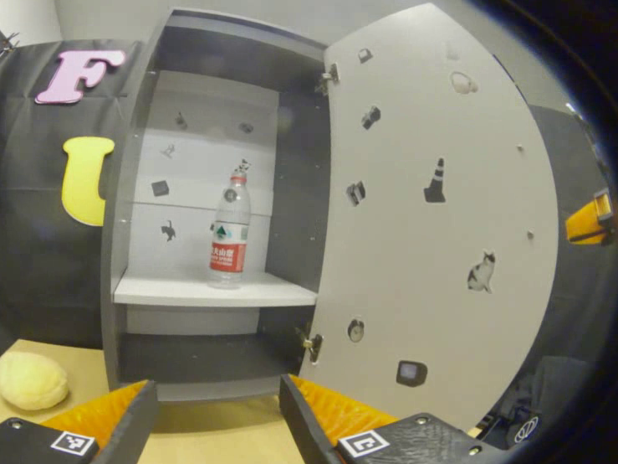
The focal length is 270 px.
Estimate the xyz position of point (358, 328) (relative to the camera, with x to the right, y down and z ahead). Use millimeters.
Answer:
(83, 159, 378)

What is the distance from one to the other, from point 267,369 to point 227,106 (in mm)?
778

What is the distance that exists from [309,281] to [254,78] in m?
0.649

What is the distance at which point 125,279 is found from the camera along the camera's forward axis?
0.390 m

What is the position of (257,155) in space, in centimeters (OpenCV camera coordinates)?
(-13.3, -24.8, 72.5)

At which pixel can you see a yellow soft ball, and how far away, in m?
[30, 382], 0.207 m

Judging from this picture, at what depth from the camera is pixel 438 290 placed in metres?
0.287

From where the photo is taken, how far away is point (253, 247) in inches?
28.05

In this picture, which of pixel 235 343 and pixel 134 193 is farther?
pixel 235 343

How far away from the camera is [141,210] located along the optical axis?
1.807 feet

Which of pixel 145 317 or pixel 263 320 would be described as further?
pixel 263 320

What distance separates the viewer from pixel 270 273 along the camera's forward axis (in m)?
0.695

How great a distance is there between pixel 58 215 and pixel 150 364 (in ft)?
1.796

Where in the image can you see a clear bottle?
(230, 234)

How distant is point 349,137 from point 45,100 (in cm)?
98.7

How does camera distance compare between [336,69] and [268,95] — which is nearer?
[336,69]

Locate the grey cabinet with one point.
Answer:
(121,197)

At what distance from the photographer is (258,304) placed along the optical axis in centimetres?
41.9

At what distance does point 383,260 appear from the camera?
0.369 m

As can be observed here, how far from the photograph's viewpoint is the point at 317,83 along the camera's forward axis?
560 millimetres

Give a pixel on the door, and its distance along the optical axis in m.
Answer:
(422,222), 0.321 m
